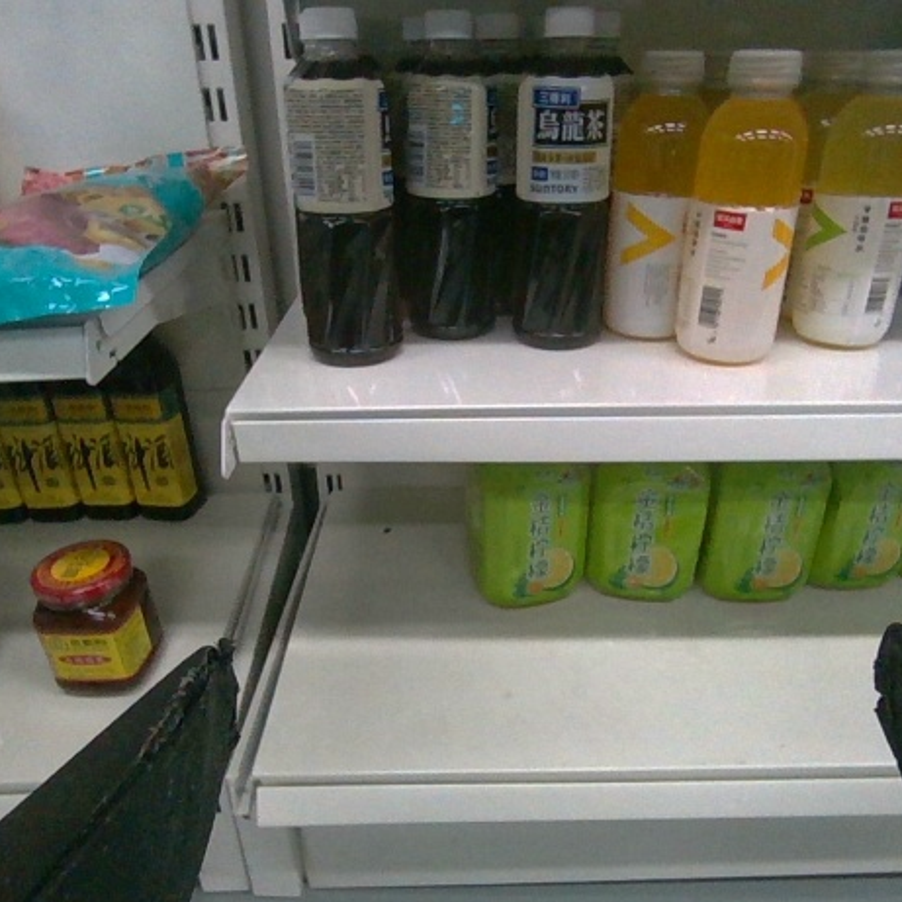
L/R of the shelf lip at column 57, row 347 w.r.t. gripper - left
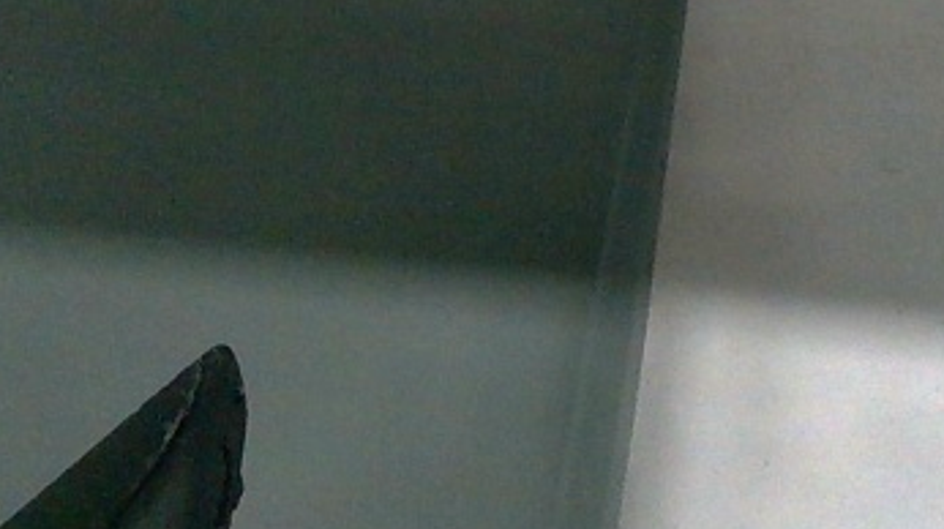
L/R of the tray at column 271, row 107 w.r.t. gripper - left
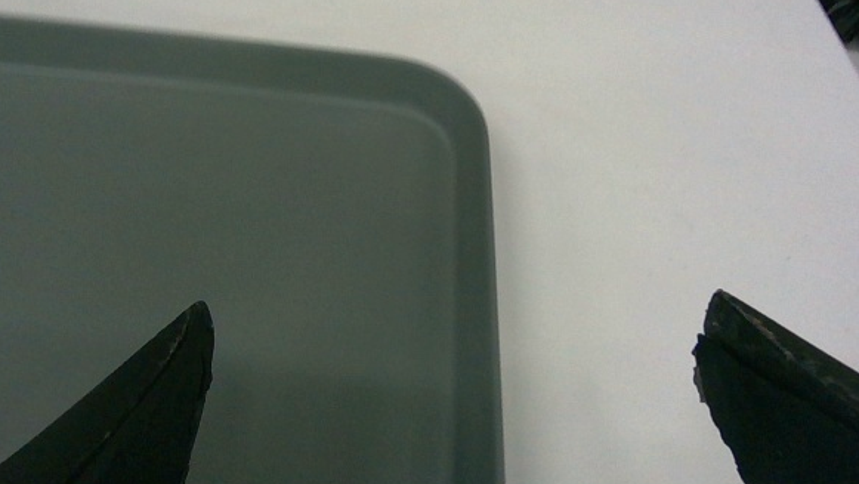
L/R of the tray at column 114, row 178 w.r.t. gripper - left
